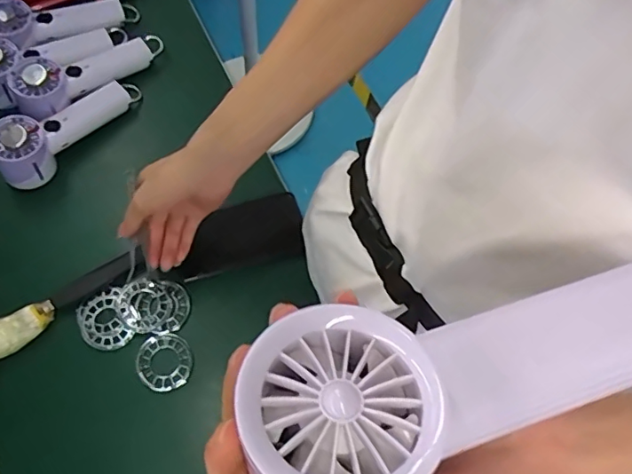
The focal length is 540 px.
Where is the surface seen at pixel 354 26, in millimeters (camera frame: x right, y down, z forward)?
(28, -156, 400)

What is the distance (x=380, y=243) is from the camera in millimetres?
380

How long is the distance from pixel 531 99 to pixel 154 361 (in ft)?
1.523

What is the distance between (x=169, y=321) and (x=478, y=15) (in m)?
0.434

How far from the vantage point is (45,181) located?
62.9 cm

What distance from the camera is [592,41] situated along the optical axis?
0.191m

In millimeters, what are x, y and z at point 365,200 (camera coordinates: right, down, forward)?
(34, -26, 381)

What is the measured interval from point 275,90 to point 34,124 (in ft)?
1.119

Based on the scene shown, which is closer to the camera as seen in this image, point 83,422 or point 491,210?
point 491,210

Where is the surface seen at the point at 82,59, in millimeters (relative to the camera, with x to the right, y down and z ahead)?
(-302, -231, 673)

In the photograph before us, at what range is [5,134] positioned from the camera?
1.915ft

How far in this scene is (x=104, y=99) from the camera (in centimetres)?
66.6

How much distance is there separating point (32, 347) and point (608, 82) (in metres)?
0.565

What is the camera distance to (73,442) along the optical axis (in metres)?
0.555

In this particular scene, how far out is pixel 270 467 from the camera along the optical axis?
0.478 ft

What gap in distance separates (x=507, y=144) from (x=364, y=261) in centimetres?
18.1

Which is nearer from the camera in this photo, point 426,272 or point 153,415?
point 426,272

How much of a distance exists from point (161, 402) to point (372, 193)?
1.185 feet

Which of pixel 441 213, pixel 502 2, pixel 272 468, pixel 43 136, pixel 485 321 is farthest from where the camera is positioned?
pixel 43 136

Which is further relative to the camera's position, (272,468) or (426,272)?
(426,272)

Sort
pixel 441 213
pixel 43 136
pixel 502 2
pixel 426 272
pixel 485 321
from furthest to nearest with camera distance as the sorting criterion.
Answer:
pixel 43 136 > pixel 426 272 > pixel 441 213 > pixel 502 2 > pixel 485 321

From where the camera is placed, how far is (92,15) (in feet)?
2.368

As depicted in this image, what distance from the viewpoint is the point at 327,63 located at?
419 millimetres
